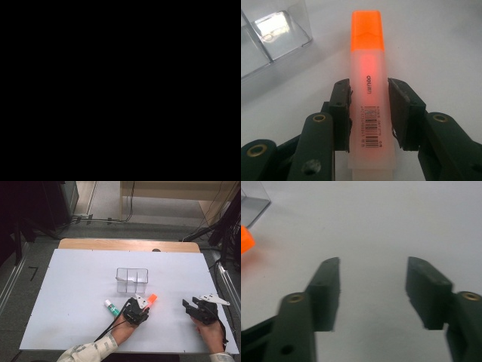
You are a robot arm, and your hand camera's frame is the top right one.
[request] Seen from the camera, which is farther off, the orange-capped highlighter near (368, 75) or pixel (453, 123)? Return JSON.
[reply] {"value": "orange-capped highlighter near (368, 75)"}
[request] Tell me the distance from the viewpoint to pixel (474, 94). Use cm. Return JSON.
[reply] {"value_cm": 13.7}
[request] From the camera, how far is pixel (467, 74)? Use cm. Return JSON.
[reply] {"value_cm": 14.6}
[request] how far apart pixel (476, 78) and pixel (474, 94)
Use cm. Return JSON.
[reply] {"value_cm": 1.7}
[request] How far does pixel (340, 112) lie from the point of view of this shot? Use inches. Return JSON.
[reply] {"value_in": 2.9}
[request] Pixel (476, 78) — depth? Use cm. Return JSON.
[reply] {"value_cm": 14.5}
